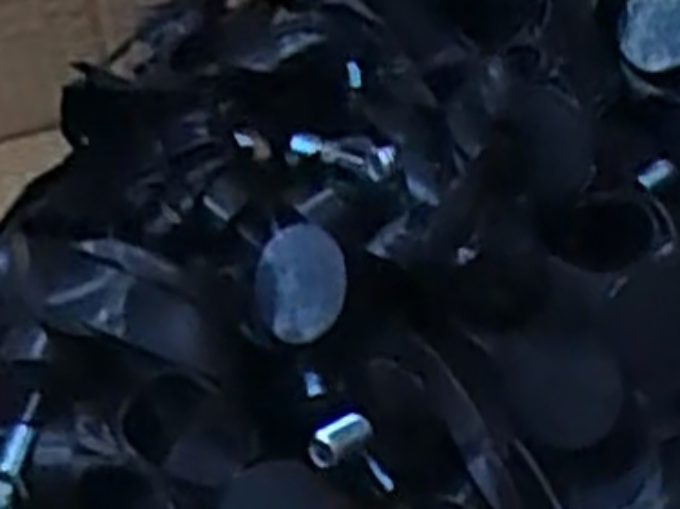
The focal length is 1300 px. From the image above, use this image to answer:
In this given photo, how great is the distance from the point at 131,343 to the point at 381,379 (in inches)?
2.07

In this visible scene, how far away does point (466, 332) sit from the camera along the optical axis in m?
0.28

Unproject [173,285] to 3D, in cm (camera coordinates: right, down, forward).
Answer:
(-3.5, 0.7, 27.9)

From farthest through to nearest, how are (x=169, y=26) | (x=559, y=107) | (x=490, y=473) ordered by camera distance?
1. (x=169, y=26)
2. (x=559, y=107)
3. (x=490, y=473)

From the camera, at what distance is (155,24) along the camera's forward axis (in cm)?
40.9

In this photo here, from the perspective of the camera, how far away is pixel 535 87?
29.7 centimetres

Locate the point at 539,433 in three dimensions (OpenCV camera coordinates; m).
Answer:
(0.043, 0.039, 0.277)

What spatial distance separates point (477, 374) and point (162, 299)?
6.9cm

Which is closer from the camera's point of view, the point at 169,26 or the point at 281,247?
the point at 281,247

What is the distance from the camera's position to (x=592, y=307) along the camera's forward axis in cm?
28.8

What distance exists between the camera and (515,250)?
10.73 inches

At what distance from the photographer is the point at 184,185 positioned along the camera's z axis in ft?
1.06

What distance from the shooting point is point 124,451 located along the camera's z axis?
271mm

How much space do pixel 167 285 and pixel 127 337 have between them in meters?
0.01

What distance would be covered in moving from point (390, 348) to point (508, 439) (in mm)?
33

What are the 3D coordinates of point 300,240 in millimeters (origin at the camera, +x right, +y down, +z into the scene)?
(-8, -3, 279)

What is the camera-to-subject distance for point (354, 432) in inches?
10.57

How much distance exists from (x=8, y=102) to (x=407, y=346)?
0.796ft

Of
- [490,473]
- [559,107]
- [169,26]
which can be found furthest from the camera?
[169,26]

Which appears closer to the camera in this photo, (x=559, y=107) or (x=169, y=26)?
(x=559, y=107)

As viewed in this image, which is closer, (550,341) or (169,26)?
(550,341)

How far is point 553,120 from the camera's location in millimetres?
292
